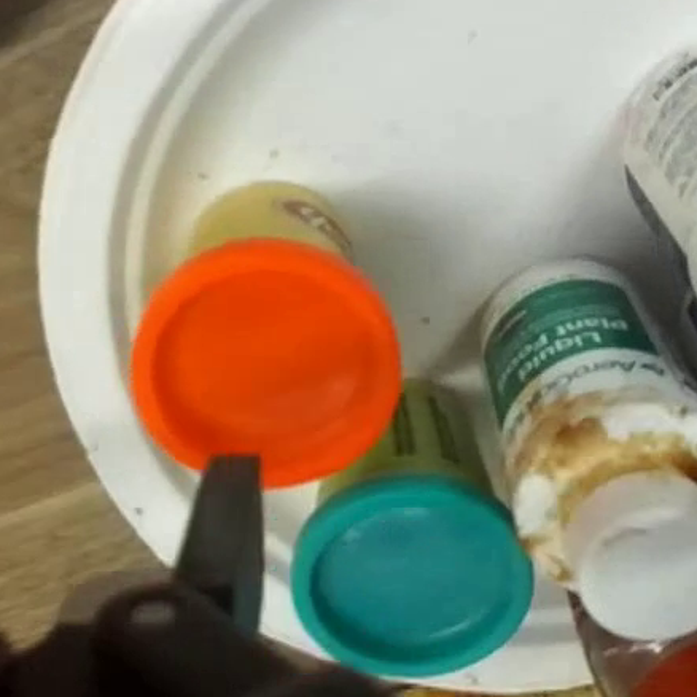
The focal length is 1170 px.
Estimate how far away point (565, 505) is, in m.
0.211
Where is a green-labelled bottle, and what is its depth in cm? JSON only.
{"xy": [592, 395], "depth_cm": 21.5}
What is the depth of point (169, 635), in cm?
11.2
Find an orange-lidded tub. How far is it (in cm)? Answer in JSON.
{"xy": [266, 363], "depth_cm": 21.7}
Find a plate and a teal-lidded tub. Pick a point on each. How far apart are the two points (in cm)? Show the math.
Plate: at (482, 29), depth ≈ 24.2 cm
Teal-lidded tub: at (414, 576), depth ≈ 23.6 cm
Gap across the image ≈ 11.3 cm
Depth gap = 24.2 - 23.6 = 0.6 cm
Distance = √(gap across the image² + depth gap²) = √(11.3² + 0.6²) = 11.3 cm
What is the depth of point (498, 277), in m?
0.271
